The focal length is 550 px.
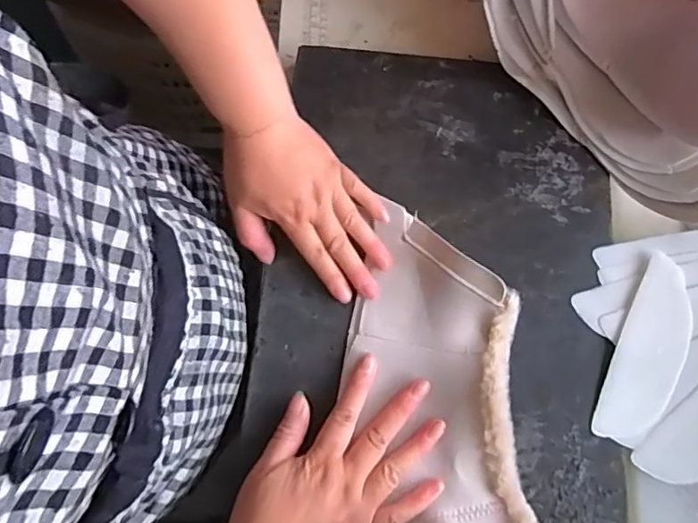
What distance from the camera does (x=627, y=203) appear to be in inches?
18.43

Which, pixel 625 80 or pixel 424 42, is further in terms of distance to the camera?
pixel 424 42

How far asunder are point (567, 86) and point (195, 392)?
394 millimetres

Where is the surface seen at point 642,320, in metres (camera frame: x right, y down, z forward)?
(0.247, 0.050, 0.438)

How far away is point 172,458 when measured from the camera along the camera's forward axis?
0.37 meters

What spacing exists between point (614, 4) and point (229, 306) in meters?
0.41

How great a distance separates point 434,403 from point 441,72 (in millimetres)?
294

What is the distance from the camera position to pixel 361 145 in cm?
48.0

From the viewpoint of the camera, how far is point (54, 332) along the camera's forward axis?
22.4cm

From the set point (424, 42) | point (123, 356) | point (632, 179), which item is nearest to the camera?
point (123, 356)

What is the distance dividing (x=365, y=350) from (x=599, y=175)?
259mm

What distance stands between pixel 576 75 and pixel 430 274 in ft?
0.76

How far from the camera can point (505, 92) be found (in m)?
0.49

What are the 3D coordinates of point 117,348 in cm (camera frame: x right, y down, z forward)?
(-10.1, 3.6, 27.7)

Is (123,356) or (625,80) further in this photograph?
(625,80)

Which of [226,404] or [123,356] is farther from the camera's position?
[226,404]

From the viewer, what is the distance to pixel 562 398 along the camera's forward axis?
1.444 feet

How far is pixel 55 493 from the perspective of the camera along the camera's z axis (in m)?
0.27

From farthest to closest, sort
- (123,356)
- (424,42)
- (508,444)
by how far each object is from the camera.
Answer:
(424,42), (508,444), (123,356)

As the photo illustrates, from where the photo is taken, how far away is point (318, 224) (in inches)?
17.39

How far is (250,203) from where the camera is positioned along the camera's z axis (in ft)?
1.44

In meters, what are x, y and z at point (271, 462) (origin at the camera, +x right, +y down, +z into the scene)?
(-0.050, 0.137, 0.425)

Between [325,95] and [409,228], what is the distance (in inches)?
6.02
